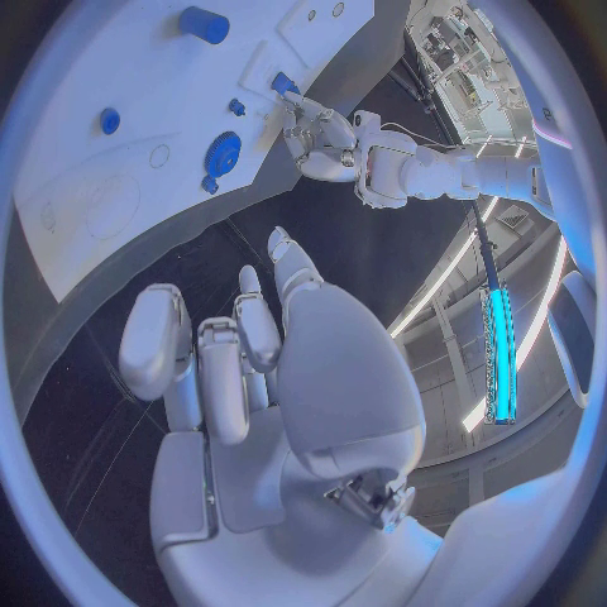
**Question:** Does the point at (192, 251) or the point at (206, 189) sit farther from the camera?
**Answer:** The point at (192, 251)

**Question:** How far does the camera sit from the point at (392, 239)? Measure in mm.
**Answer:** 837mm

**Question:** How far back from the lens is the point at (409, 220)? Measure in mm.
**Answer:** 759mm

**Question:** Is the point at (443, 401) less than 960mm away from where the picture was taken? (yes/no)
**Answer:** No

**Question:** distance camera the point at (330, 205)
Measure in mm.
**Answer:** 816mm

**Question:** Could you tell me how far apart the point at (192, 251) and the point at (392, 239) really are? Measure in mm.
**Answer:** 1060mm

